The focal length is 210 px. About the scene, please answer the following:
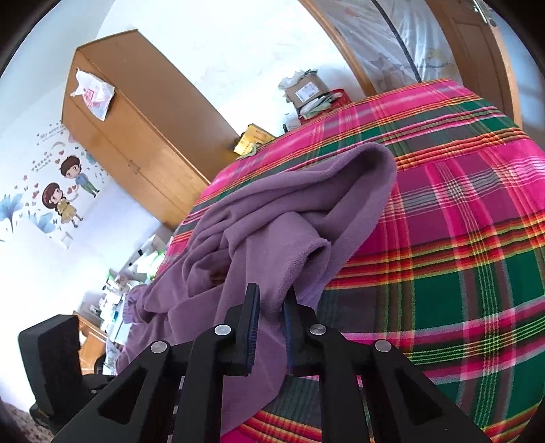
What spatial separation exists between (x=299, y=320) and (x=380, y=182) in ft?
0.341

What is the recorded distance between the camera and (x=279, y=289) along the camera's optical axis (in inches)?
4.15

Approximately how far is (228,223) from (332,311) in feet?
0.455

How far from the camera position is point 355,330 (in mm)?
130

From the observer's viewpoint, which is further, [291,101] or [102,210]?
[102,210]

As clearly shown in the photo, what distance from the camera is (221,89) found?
1.200 metres

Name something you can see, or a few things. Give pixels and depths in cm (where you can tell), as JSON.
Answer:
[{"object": "wooden wardrobe", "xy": [136, 136], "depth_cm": 96.3}, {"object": "purple garment", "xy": [266, 218], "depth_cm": 18.0}, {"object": "plaid cover", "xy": [459, 238]}]

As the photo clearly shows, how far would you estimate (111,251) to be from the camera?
4.320ft

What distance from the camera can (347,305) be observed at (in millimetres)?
148

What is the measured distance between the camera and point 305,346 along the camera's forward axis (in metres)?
0.072

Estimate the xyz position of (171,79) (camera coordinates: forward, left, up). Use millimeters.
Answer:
(1025, 692, 1056)

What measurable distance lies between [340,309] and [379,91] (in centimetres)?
158.7

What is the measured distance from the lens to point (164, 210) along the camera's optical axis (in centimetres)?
150.3

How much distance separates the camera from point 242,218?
0.671 feet

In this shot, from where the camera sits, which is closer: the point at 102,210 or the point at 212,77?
the point at 212,77

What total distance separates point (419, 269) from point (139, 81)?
1.494 meters

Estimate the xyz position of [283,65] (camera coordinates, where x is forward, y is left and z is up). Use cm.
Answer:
(98.1, -6.6, 103.2)

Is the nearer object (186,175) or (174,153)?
(174,153)
